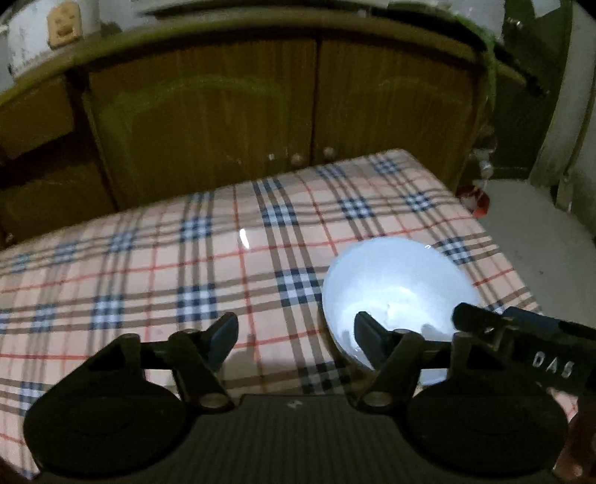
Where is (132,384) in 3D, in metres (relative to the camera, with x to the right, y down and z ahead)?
(-0.044, 0.034, 0.058)

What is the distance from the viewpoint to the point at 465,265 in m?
0.281

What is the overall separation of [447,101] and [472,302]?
0.446m

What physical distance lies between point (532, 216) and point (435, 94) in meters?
1.355

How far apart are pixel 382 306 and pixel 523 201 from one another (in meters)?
1.751

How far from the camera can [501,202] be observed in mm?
1244

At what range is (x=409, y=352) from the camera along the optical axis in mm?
83

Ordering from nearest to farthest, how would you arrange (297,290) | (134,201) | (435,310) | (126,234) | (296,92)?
(435,310) → (297,290) → (126,234) → (296,92) → (134,201)

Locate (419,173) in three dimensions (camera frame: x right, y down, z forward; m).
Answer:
(0.203, -0.136, 0.421)

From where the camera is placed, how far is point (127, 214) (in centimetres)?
33.1

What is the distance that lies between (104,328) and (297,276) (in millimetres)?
196

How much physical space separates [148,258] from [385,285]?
0.241 meters

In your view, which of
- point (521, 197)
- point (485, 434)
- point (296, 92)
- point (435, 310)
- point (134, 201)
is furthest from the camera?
point (521, 197)

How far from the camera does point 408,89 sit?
40.6cm

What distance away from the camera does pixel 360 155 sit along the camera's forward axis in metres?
0.486

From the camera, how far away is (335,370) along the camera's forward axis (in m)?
0.206

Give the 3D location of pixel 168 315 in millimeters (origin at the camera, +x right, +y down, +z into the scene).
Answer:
(-117, 55, 228)

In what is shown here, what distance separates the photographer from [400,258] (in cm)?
22.4

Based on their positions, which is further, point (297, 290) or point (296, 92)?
point (296, 92)

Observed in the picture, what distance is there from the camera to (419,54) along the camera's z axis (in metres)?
0.358

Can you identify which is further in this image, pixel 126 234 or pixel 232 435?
pixel 126 234

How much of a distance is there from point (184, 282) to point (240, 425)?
0.740ft

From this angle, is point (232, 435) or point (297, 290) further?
point (297, 290)
